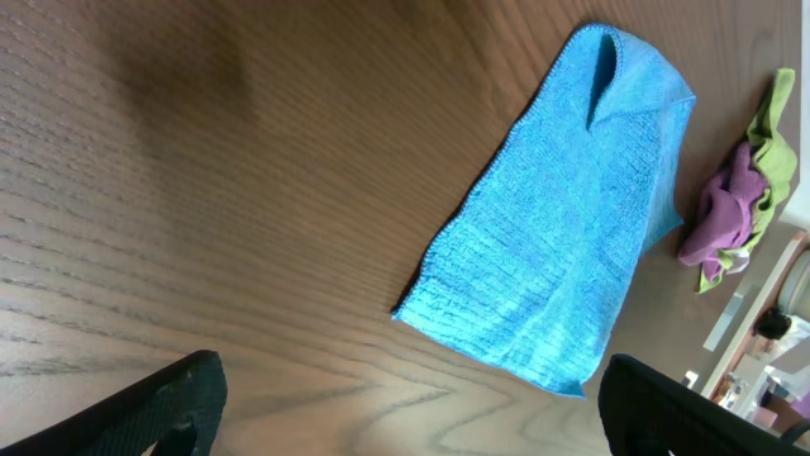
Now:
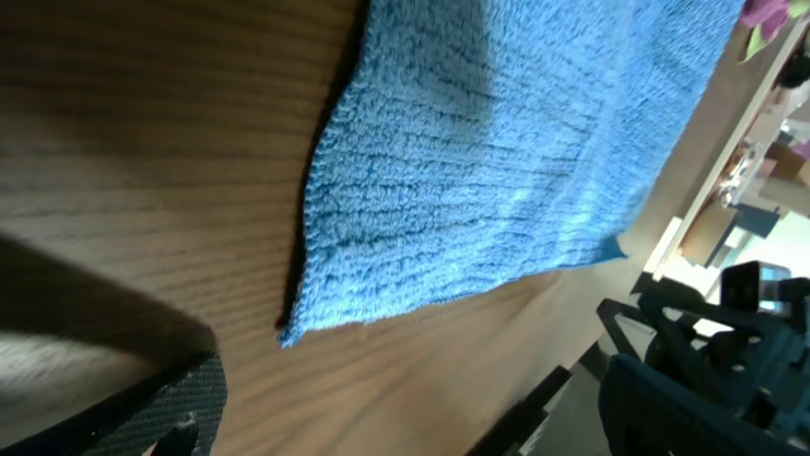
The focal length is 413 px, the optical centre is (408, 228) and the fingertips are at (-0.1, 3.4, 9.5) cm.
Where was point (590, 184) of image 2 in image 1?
[559, 325]
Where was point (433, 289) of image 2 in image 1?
[455, 337]
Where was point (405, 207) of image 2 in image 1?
[457, 277]
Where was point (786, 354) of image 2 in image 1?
out of view
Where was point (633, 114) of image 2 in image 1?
[588, 287]
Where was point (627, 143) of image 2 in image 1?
[584, 305]
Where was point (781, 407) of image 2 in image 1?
out of view
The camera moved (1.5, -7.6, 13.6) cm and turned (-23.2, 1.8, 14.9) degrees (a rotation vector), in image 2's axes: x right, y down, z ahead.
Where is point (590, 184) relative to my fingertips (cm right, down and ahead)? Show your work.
In image 1: (559, 325)
Lens distortion: small
Corrected for the turn = (559, 325) rotated by (23.2, -1.8, -14.9) degrees = (543, 117)
Disparity in y = 117 - 184 = -67 px
Pixels from centre = 117 - 228 = -111 px
Depth = (focal length · move down - pixels from centre · move ahead) / disparity = (413 · (-7.6) - (-111) · 13.6) / (-67) = (-3138.8 - (-1509.6)) / (-67) = -1629.2 / (-67) = 24.3 cm
Right of the camera = (x - centre x) · depth / focal length = (590 - 408) · 24.3 / 413 = 10.7 cm
Down from the camera = (y - centre y) · depth / focal length = (184 - 228) · 24.3 / 413 = -2.6 cm
From the fingertips = (right, down, depth) - fingertips = (10.7, -2.6, 24.3) - (-0.1, 3.4, 9.5) = (10.8, -6.0, 14.8) cm
Between the fingers? no
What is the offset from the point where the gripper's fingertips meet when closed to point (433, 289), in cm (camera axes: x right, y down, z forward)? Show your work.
In image 1: (455, 337)
Lens distortion: small
Corrected for the turn = (455, 337) rotated by (23.2, -1.8, -14.9) degrees = (445, 155)
Disparity in y = 155 - 289 = -134 px
Pixels from centre = 155 - 228 = -73 px
Depth = (focal length · move down - pixels from centre · move ahead) / disparity = (413 · (-7.6) - (-73) · 13.6) / (-134) = (-3138.8 - (-992.8)) / (-134) = -2146 / (-134) = 16.0 cm
Right of the camera = (x - centre x) · depth / focal length = (433 - 408) · 16.0 / 413 = 1.0 cm
Down from the camera = (y - centre y) · depth / focal length = (289 - 228) · 16.0 / 413 = 2.4 cm
From the fingertips = (right, down, depth) - fingertips = (1.0, 2.4, 16.0) - (-0.1, 3.4, 9.5) = (1.1, -1.0, 6.5) cm
Between the fingers? no
